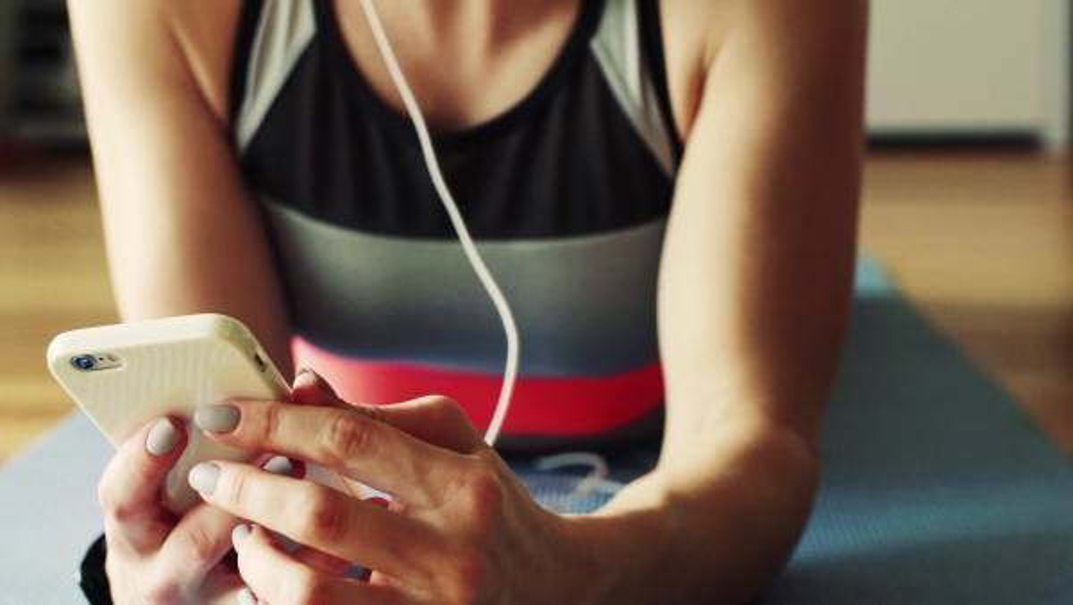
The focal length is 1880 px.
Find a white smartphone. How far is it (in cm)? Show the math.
Position in the image: (165, 382)
Endpoints: (49, 367), (288, 396)
Apparent size = √((288 - 49)² + (396 - 367)²) = 241 px
True size ≈ 7.4 cm
Depth = focal length × true size / apparent size = 1880 × 7.4 / 241 = 57.7 cm
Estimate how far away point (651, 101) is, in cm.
83.2
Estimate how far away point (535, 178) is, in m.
0.857
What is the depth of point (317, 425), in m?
0.559
